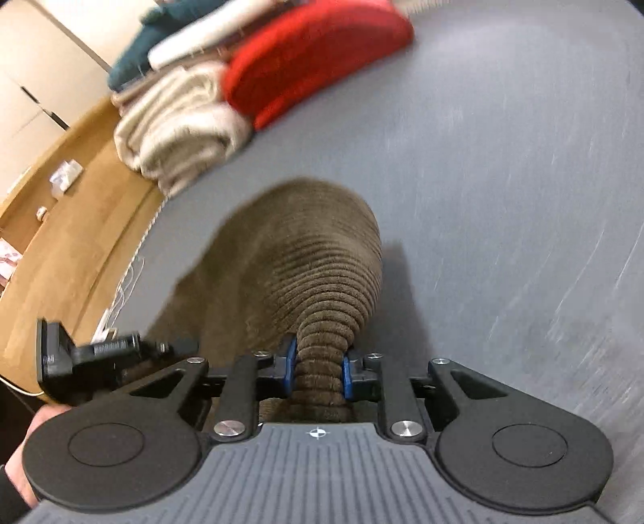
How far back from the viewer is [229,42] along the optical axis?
781 millimetres

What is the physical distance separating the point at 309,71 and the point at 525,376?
94.7cm

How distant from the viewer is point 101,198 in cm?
103.6

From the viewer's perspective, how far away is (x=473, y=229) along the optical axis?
28.7cm

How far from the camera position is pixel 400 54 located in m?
0.662

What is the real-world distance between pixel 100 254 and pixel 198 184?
21.40 inches

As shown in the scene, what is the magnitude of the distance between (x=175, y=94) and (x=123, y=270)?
0.780 metres

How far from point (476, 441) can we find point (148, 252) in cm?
126.4

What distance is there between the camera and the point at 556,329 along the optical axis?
188 mm

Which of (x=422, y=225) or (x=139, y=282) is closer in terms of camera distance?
(x=422, y=225)

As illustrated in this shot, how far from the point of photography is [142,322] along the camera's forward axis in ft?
2.407

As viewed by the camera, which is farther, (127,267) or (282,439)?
(127,267)

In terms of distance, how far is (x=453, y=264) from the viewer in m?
0.283

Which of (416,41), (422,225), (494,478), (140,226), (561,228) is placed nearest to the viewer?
(494,478)

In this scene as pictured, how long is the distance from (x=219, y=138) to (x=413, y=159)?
852 mm

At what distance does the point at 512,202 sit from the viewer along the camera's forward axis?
0.269 m

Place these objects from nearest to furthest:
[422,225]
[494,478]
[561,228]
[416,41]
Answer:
[494,478] → [561,228] → [422,225] → [416,41]

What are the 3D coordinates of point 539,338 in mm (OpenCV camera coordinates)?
(176, 50, 195)

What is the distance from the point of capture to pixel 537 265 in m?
0.224

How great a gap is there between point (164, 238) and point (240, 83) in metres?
0.614

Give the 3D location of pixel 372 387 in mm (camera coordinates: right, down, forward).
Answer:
(16, 36, 94)

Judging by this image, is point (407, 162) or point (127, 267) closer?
point (407, 162)

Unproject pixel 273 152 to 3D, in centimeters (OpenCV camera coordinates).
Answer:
(-13.3, -33.4, 75.3)
